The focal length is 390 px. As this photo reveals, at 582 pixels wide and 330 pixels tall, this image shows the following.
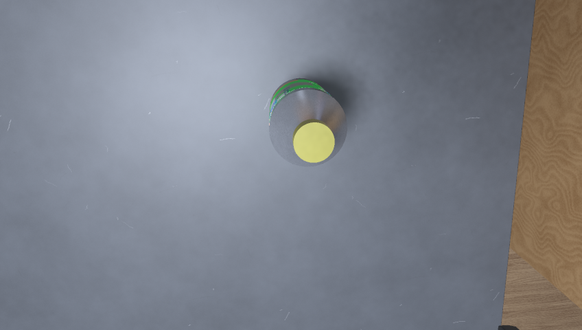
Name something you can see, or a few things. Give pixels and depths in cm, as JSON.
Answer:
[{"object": "bottle", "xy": [306, 123], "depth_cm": 27.8}]

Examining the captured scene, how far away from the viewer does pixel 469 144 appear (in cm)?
44.6

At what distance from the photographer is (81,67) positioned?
0.401 meters

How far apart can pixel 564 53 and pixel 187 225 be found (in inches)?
28.70

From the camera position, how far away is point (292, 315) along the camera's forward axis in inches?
19.89

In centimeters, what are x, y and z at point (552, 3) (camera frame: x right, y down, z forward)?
(49.4, -30.4, 73.2)

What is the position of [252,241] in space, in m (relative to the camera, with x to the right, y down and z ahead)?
(-0.046, 0.093, 0.471)

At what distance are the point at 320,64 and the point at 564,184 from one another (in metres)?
0.609

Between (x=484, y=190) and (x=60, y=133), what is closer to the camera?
(x=60, y=133)

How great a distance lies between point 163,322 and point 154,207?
0.526 ft

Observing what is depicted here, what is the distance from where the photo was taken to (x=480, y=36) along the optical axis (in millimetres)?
411

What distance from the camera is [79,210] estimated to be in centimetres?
44.8

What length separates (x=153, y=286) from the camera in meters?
0.483

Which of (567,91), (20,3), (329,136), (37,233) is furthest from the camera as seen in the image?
(567,91)

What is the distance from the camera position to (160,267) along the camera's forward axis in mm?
475

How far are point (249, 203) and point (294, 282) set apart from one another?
0.121 meters

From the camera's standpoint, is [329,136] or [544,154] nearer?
[329,136]

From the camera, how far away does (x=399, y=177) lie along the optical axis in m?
0.454
